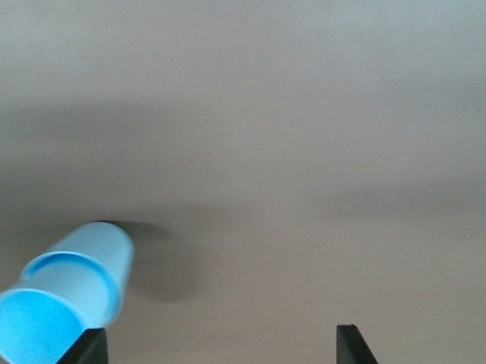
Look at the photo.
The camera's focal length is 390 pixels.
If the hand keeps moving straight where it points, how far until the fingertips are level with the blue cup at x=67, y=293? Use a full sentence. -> The blue cup at x=67, y=293 lies ahead of the gripper tips, along the gripper axis, by 89 millimeters.
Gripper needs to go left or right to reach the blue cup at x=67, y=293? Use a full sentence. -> For alignment with the blue cup at x=67, y=293, the direction of travel is left.
